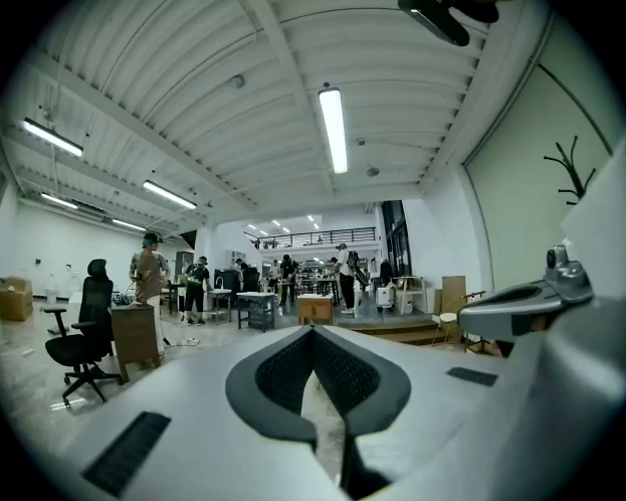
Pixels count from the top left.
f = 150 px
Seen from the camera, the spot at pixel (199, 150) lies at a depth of 1.65m.
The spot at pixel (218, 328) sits 2.67m from the camera.
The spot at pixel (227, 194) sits 2.59m from the camera.
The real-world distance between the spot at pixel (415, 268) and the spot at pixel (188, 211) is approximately 6.09m.
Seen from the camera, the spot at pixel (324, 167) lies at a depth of 2.19m.
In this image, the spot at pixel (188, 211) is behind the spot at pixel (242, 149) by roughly 1.50m.
